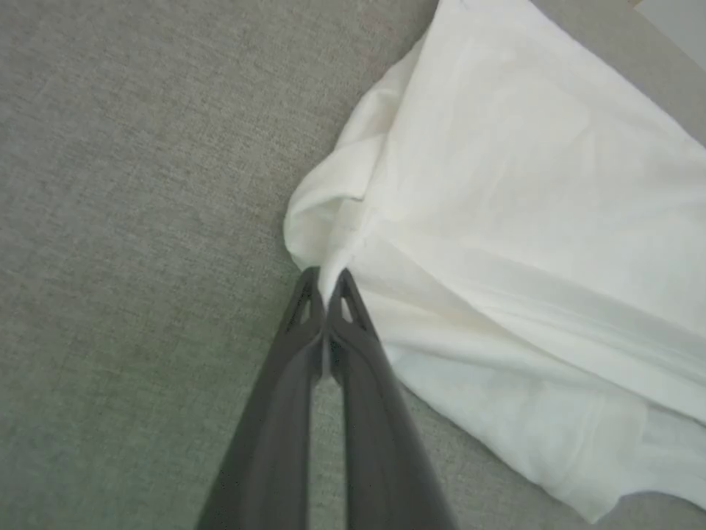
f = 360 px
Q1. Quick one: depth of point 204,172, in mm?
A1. I'd estimate 125 millimeters.

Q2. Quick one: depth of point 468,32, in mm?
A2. I'd estimate 177 millimeters.

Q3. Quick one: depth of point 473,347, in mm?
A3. I'd estimate 146 millimeters.

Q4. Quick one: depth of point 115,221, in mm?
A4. I'd estimate 111 millimeters.

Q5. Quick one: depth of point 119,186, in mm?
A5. I'd estimate 113 millimeters.

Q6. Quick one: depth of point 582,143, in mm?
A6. I'd estimate 197 millimeters.

